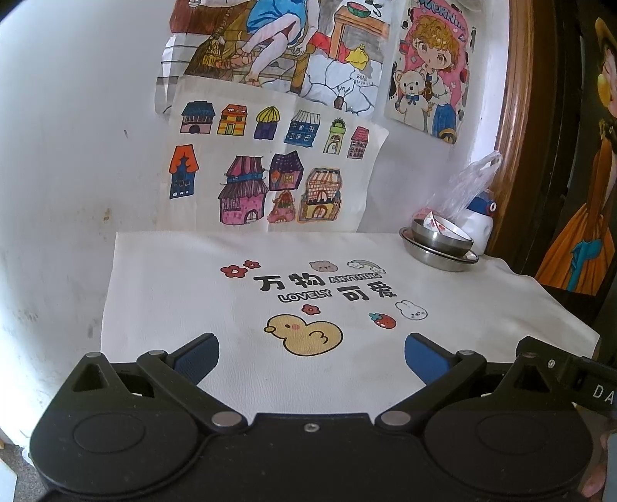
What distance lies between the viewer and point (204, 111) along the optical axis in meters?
0.36

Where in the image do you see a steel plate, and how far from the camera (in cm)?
[440,260], 48.0 cm

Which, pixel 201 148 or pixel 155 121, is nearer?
pixel 155 121

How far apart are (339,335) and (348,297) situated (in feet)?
0.26

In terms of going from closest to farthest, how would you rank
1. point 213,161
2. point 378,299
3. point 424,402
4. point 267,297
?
point 424,402 < point 267,297 < point 378,299 < point 213,161

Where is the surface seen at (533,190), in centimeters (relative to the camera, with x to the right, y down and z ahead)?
(65.6, -22.7, 64.5)

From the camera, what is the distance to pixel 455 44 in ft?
1.55

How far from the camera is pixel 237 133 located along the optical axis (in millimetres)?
396

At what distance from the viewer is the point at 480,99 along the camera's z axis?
592mm

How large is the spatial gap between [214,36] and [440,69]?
49.1 centimetres

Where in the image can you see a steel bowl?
[440,240]

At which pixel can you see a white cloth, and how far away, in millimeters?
[185, 294], 284 millimeters

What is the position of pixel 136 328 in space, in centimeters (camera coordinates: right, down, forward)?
(-15.6, 5.4, 22.0)

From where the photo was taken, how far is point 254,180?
44.6 centimetres

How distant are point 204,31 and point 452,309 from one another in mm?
532

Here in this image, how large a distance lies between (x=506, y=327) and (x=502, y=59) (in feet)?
2.35

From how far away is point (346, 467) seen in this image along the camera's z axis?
0.05 metres

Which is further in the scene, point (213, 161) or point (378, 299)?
point (213, 161)

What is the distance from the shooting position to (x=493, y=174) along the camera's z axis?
50.7cm

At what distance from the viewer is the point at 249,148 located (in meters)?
0.42
